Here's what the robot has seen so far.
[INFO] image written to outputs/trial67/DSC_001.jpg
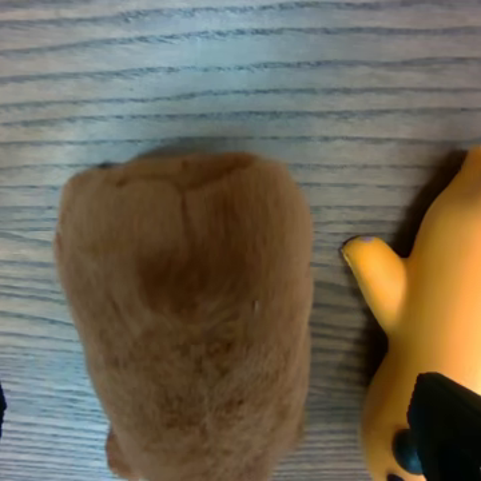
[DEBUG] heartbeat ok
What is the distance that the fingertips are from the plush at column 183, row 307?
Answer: 20 millimetres
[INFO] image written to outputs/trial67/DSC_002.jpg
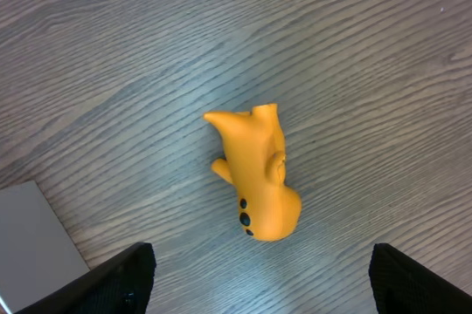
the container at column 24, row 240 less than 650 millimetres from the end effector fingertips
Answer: yes
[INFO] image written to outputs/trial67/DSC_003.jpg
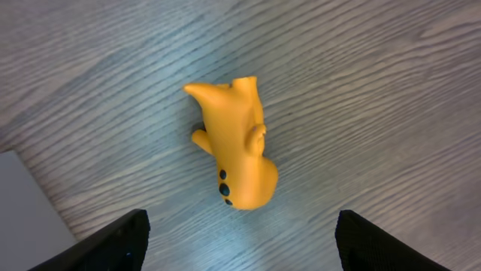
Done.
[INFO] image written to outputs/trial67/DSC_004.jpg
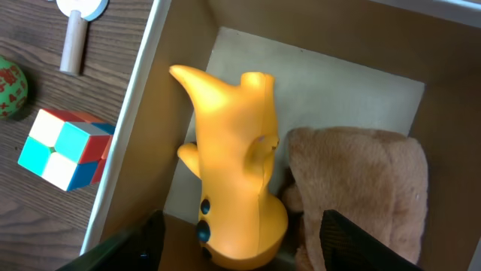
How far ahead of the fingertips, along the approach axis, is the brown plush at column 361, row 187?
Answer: 33 millimetres
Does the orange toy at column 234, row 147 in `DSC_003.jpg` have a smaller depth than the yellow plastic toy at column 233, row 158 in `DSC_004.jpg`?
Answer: no
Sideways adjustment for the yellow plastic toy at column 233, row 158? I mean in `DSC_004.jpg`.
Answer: left: 3 millimetres
